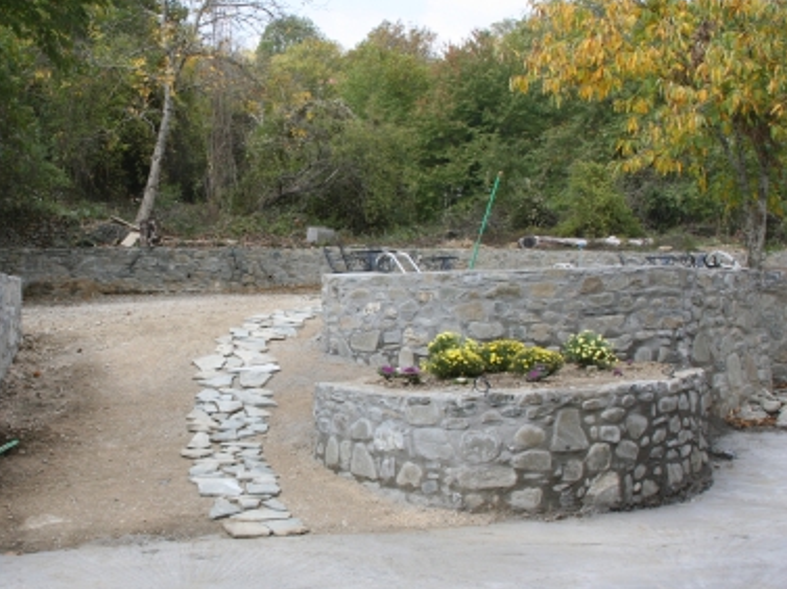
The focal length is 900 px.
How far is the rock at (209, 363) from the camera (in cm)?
966.4
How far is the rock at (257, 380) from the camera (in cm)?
918.0
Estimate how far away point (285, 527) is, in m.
6.008
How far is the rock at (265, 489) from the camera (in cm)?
669.1
